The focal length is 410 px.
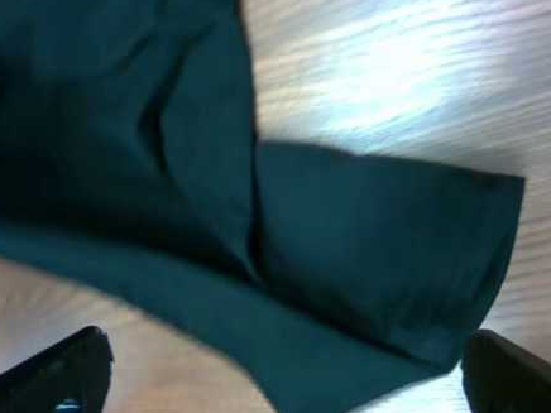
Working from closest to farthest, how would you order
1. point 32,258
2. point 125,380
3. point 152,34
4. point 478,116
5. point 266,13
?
1. point 478,116
2. point 266,13
3. point 152,34
4. point 32,258
5. point 125,380

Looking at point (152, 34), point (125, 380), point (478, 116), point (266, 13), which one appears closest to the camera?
point (478, 116)

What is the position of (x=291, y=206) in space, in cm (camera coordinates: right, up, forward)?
(1.3, 0.0, 33.7)

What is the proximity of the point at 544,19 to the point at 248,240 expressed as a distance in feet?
0.87

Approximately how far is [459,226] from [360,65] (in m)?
0.14

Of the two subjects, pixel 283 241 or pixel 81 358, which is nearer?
pixel 81 358

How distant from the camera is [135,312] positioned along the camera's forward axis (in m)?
0.42

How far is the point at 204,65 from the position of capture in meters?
0.34

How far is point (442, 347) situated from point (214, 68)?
0.29 m

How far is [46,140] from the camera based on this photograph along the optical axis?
1.332 feet

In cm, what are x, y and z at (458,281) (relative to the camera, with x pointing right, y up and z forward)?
(13.7, -5.6, 30.3)

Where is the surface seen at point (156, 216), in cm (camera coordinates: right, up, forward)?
(-11.0, -0.9, 38.1)

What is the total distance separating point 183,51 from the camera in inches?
13.49

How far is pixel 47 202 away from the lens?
0.41m

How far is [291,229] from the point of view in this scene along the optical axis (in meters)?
0.34

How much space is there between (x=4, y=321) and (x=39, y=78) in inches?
11.45

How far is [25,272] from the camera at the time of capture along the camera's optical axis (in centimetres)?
46.0

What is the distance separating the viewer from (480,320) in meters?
0.31

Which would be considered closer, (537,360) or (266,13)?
(537,360)

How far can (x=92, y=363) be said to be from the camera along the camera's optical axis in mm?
88

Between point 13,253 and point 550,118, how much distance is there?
1.510 feet

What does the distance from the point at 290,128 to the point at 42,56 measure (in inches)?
9.54

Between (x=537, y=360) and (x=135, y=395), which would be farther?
(x=135, y=395)
